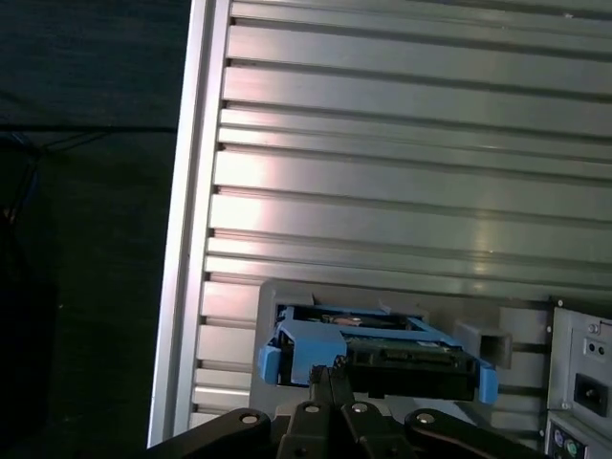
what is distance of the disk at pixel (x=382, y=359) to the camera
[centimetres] 19.1 cm
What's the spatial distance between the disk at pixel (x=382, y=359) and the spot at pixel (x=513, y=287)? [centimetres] 22.0 cm
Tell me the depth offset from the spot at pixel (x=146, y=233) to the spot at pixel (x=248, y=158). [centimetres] -80.9 cm
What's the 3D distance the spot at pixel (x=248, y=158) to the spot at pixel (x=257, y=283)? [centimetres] 11.5 cm
